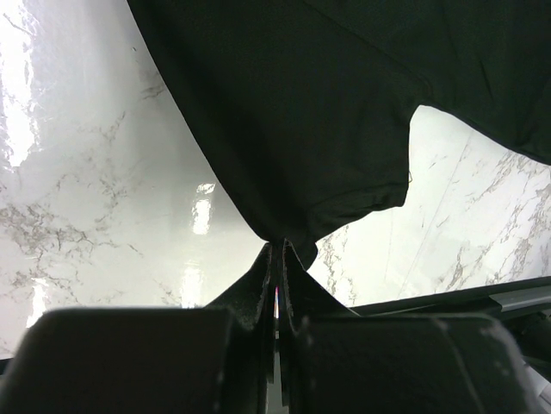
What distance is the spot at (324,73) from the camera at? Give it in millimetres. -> 170 millimetres
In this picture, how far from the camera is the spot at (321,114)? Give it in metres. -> 0.179 metres
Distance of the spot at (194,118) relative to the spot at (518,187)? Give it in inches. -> 11.6 inches
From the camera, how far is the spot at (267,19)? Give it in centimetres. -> 14.5 centimetres
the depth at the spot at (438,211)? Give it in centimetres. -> 26.5 centimetres
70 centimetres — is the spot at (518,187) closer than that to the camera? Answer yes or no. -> Yes
